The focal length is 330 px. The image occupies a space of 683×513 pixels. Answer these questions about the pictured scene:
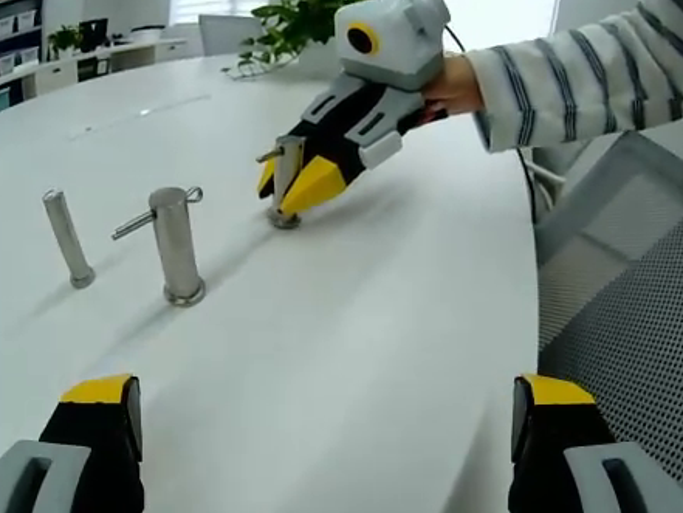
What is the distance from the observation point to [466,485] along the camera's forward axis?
115 mm

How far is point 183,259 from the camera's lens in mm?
154

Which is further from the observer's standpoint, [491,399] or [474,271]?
[474,271]

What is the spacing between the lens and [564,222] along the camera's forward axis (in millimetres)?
290

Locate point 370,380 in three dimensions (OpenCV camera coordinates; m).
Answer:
(0.015, 0.062, 0.156)

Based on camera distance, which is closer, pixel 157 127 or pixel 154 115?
pixel 157 127

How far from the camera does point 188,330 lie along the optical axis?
0.157 m

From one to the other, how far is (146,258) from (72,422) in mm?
153

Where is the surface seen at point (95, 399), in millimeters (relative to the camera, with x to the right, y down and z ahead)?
(-71, 44, 70)

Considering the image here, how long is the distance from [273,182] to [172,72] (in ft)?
2.675

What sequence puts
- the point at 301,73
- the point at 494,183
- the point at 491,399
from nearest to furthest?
the point at 491,399 → the point at 494,183 → the point at 301,73

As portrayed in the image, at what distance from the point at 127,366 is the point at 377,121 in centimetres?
22.3

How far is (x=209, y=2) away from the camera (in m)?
2.516

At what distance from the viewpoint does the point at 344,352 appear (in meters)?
0.167

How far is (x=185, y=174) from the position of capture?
28.3cm

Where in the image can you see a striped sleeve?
(623, 59)

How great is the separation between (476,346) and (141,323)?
194 millimetres

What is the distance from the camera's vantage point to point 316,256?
22.3 cm
